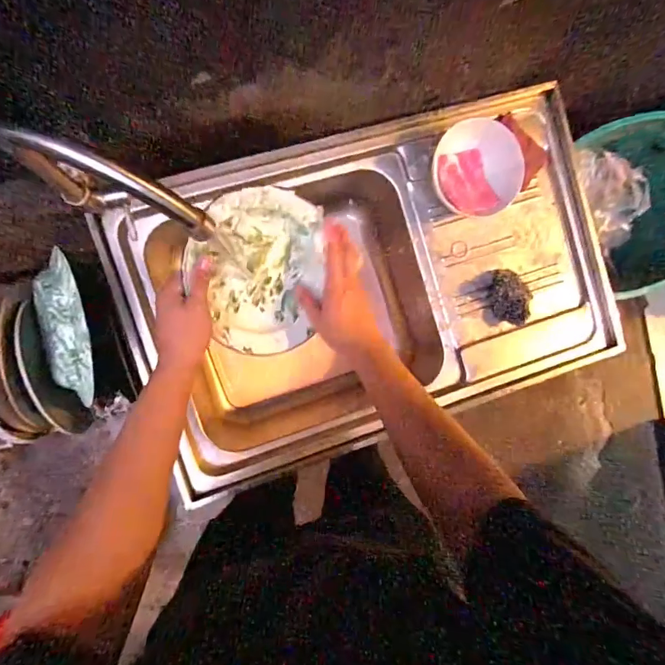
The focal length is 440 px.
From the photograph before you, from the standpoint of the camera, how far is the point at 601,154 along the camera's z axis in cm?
109.2

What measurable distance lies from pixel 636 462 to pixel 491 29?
5.769 ft

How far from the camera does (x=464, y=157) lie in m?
0.706

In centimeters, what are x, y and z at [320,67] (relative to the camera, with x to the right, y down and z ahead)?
(-1.8, -38.8, 63.9)

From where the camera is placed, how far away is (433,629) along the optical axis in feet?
1.658

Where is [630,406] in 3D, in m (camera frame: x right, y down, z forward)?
(1.170, 0.289, 1.711)

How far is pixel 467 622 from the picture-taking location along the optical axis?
1.601ft

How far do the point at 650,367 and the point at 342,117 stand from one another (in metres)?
1.634

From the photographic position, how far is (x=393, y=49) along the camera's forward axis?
0.663 metres

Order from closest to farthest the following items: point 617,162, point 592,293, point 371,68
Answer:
point 371,68
point 592,293
point 617,162

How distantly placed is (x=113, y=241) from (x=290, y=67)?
357mm

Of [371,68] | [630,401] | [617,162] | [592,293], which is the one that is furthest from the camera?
[630,401]

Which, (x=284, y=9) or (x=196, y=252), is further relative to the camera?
(x=284, y=9)

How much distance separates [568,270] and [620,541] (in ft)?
4.882

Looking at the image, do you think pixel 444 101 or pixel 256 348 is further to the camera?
pixel 444 101

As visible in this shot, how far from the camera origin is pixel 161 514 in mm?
418

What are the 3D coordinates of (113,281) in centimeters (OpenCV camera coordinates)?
(-32.0, -7.5, 63.7)

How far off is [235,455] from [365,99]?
23.73 inches

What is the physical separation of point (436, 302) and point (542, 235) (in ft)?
0.732

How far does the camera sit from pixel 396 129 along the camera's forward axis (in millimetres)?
720

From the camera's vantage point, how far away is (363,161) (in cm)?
71.1

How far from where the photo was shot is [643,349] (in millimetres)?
1694

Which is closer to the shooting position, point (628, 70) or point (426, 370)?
point (426, 370)
